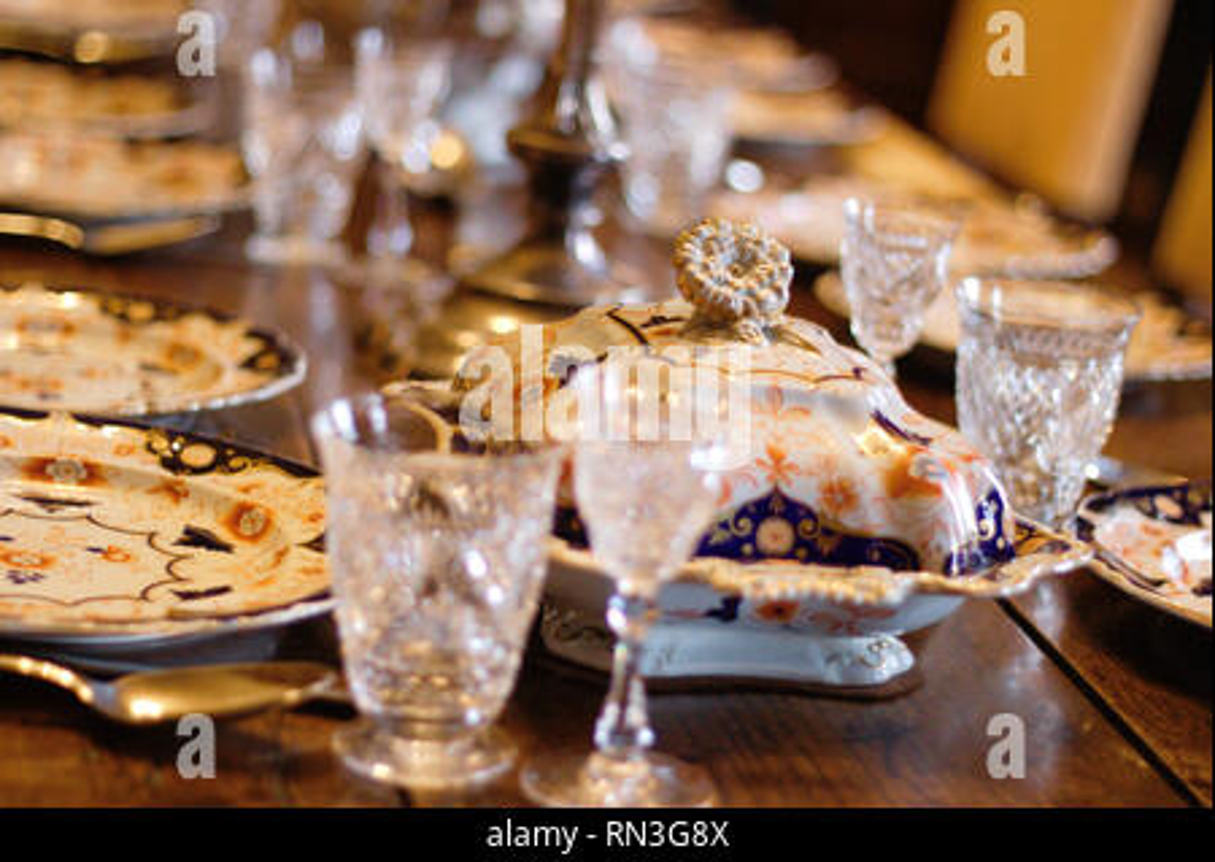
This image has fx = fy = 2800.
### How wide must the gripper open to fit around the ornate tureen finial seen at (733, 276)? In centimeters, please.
Approximately 4.7 cm

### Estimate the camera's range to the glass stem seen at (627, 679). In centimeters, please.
Approximately 93.0 cm

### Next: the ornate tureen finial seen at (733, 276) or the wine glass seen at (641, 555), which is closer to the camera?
The wine glass

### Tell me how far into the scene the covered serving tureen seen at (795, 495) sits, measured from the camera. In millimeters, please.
Approximately 1014 mm

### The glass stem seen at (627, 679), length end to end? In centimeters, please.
Approximately 5.6 cm

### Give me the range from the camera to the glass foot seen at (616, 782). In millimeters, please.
Approximately 930 mm

